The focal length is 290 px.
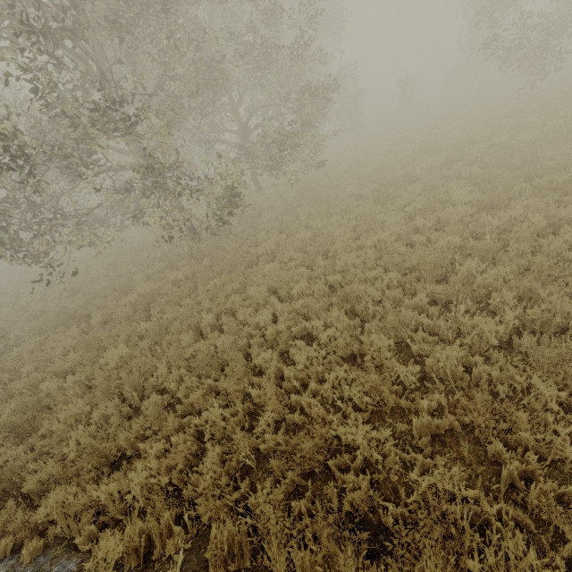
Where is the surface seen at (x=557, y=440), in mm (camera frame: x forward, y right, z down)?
(3037, 2881, 1637)

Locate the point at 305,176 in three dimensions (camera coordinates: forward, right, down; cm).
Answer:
(1830, 123, -700)

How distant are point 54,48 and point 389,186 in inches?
420

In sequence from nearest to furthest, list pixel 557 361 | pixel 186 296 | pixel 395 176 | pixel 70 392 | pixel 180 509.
pixel 557 361, pixel 180 509, pixel 70 392, pixel 186 296, pixel 395 176

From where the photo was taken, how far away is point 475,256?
605 centimetres

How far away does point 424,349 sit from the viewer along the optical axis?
489 centimetres

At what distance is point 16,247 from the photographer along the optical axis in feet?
31.0

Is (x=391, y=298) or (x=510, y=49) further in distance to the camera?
(x=510, y=49)

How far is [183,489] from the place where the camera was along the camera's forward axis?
4.20m

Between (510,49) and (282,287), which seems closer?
(282,287)

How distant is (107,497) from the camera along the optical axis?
13.9ft

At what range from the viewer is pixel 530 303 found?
471 cm

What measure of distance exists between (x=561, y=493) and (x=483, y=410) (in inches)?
37.2

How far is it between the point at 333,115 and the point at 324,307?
25.5 meters

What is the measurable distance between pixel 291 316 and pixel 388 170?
10.1 m

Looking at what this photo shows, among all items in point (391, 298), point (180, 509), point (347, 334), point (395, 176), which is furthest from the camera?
point (395, 176)

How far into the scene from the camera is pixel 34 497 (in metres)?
5.03

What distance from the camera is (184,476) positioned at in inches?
173

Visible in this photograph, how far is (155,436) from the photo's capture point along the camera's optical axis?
496 cm

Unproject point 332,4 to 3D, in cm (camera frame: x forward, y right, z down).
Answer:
(2214, 363, -2176)

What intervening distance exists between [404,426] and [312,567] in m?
1.98

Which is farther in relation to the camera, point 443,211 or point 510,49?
point 510,49

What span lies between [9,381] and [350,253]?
1100 cm
